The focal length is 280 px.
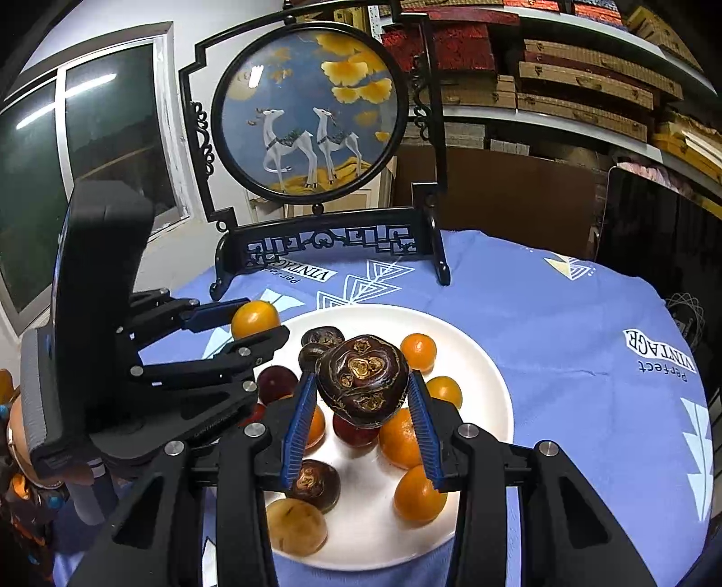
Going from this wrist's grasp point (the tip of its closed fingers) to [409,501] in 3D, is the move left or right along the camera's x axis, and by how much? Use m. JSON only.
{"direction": "right", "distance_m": 0.027}

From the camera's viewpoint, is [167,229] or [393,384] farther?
[167,229]

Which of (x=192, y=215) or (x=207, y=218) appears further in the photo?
(x=192, y=215)

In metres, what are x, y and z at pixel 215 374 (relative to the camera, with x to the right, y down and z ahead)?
(-0.071, 0.032, 0.118)

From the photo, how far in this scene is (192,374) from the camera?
0.109 metres

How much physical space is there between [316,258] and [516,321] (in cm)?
33.3

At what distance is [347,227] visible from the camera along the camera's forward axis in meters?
0.433

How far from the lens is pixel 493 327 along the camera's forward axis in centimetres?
30.5

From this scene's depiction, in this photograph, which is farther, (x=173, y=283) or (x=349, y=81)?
(x=173, y=283)

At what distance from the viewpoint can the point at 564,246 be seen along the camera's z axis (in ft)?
2.700

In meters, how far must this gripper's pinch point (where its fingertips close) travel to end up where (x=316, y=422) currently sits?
0.086

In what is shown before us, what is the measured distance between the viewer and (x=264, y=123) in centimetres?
33.5

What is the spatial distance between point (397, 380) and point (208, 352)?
30.0 centimetres

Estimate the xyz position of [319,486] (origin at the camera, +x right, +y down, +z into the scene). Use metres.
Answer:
(-0.029, 0.119, 0.155)

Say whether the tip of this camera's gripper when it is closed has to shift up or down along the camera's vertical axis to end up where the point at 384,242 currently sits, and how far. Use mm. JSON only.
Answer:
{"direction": "up", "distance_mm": 143}

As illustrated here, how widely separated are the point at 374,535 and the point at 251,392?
0.130 m

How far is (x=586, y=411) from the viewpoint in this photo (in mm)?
185

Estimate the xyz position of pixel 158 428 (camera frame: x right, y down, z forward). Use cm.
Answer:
(-7.7, 4.6, 7.6)

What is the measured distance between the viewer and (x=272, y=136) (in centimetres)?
34.8

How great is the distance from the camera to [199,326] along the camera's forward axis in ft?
0.537

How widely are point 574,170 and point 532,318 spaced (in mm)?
804

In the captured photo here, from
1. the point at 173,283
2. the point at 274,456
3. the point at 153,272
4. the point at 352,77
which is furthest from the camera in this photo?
the point at 173,283

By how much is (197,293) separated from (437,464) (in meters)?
0.508

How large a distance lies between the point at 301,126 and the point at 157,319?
34.2 centimetres

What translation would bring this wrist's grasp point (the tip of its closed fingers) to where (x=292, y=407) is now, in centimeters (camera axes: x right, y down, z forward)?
(-2.6, -0.1, -3.8)

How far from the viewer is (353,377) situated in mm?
112

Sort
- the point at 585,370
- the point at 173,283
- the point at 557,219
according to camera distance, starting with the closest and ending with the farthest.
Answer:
the point at 585,370
the point at 557,219
the point at 173,283
